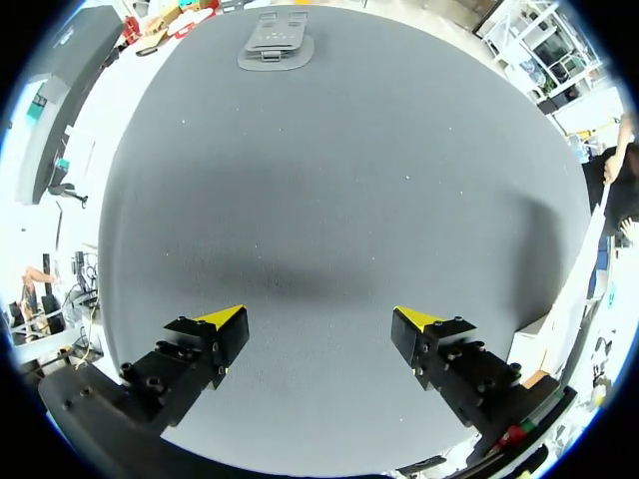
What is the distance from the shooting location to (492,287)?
165mm

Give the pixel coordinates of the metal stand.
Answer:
[275,40]

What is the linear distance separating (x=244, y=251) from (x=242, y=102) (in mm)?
135

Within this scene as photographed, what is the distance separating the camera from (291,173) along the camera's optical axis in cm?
15.6

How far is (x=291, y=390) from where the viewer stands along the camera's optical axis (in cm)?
14.5

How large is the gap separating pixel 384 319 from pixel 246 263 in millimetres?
117

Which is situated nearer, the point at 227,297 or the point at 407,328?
the point at 407,328

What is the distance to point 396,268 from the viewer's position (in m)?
0.158

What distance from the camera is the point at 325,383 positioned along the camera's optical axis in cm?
14.8

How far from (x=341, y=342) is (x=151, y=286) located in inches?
6.86

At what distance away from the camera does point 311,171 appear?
0.157m

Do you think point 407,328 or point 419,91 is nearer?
point 407,328

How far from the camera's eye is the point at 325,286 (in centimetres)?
15.3

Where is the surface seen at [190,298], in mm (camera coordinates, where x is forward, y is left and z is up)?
(143, 107, -53)

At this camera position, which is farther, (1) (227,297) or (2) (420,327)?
(1) (227,297)

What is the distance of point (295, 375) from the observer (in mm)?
146

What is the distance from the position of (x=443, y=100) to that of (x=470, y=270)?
0.188 m

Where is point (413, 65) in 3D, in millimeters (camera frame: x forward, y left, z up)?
(174, -112, 204)
